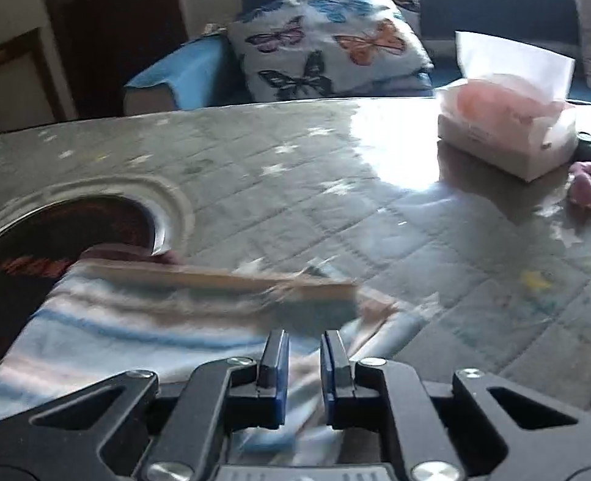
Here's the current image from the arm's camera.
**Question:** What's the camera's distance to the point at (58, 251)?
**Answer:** 38.4 centimeters

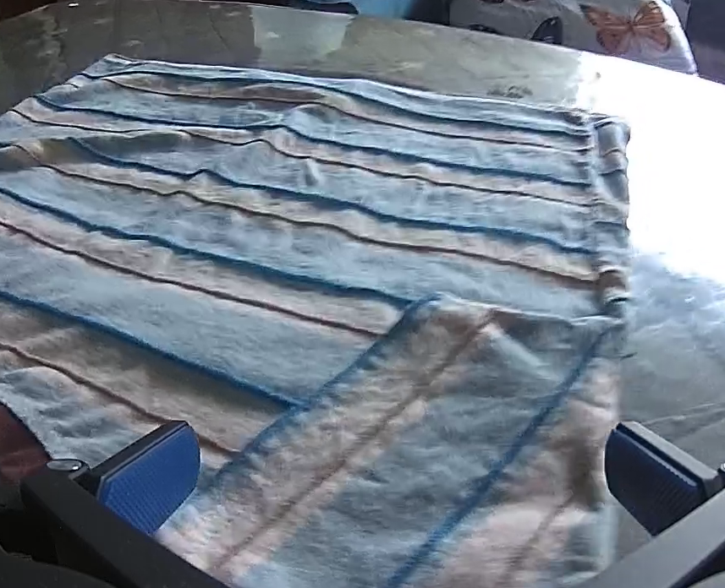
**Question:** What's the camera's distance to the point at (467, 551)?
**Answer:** 15.2 centimeters

